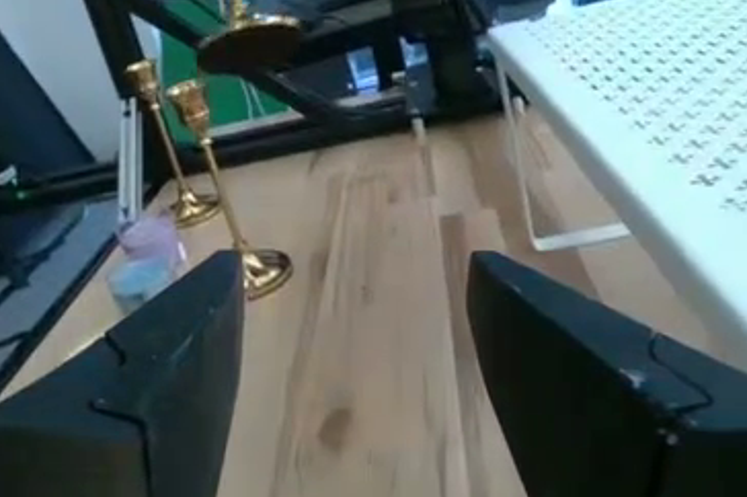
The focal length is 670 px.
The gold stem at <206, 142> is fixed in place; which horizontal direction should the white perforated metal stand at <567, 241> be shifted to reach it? left
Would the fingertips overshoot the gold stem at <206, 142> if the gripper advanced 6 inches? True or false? false
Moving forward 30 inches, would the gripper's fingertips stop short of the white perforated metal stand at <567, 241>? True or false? false
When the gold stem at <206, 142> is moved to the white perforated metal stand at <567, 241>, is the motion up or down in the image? down
